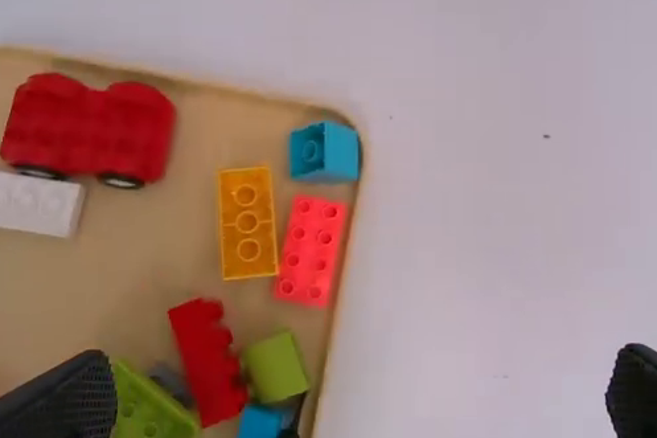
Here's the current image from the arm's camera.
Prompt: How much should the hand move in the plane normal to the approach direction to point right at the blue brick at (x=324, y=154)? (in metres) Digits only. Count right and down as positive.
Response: -0.022, 0.043

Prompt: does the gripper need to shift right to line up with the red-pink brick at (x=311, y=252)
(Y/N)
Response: N.

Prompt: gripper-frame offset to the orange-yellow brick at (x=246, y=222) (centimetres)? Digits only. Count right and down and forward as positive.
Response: -6.8, 7.8, 19.1

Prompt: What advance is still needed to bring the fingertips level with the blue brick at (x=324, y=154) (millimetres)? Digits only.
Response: 212

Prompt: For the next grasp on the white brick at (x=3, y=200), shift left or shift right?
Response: left

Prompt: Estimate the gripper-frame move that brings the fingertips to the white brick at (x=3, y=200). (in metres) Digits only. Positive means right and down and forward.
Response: -0.215, 0.068, 0.201

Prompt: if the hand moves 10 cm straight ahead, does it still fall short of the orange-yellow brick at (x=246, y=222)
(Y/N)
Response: Y.

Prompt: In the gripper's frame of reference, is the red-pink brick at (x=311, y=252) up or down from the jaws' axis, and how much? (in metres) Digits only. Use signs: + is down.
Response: 0.097

